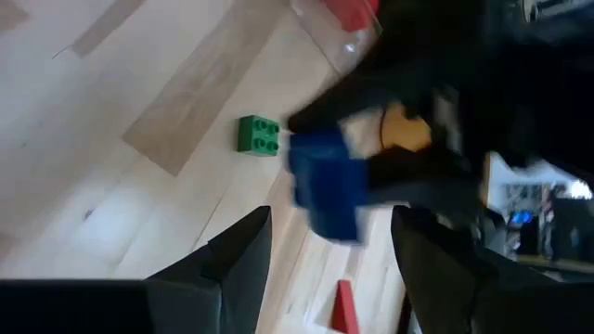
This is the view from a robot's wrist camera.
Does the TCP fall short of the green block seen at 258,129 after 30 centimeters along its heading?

No

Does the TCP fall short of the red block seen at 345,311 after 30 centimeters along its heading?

No

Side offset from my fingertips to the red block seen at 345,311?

Right by 4.5 centimeters

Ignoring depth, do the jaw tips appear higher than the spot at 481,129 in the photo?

No

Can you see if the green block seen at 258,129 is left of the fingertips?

Yes

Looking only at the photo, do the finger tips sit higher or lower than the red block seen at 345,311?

Higher

